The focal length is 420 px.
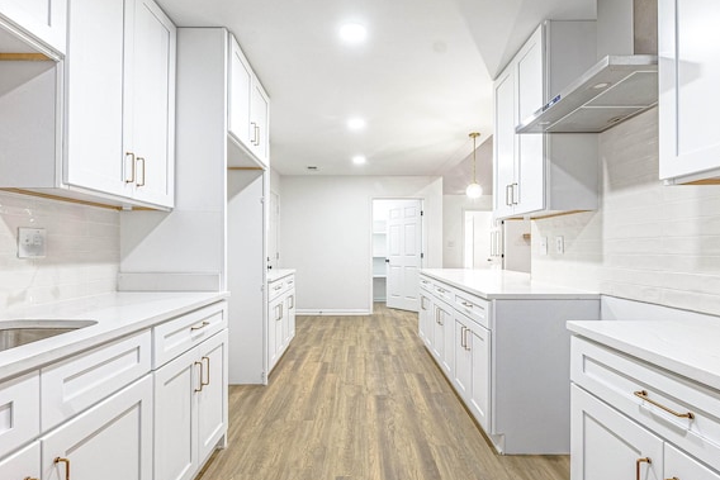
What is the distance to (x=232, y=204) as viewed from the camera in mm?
3520

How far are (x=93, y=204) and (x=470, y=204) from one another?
6.66 m

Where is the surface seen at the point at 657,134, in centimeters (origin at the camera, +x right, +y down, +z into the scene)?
(135, -48, 191)

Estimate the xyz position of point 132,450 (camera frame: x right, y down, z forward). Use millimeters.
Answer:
(-766, 709, 1428)

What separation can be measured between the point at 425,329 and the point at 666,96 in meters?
3.69

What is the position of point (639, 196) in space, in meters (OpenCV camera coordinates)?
(1.35, -0.21, 2.04)

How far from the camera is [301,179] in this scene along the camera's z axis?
7.31 metres

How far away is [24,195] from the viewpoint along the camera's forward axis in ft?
5.63

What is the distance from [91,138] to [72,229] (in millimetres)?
553

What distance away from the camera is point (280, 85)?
339cm

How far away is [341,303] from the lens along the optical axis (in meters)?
7.24

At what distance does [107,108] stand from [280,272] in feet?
9.16

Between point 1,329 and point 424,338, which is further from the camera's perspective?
point 424,338

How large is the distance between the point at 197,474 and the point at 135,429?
79 centimetres

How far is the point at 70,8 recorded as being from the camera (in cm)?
152

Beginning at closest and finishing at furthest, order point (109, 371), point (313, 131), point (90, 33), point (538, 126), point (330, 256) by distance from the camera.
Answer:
1. point (109, 371)
2. point (90, 33)
3. point (538, 126)
4. point (313, 131)
5. point (330, 256)

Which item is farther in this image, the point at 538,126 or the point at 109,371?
the point at 538,126

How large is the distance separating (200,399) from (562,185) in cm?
223

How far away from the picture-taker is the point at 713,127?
1.16m

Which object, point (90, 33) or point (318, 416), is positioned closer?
point (90, 33)

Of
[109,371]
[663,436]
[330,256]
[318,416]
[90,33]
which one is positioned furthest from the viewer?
[330,256]

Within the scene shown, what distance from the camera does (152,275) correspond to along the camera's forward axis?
2.33m

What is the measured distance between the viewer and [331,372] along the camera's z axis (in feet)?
12.9
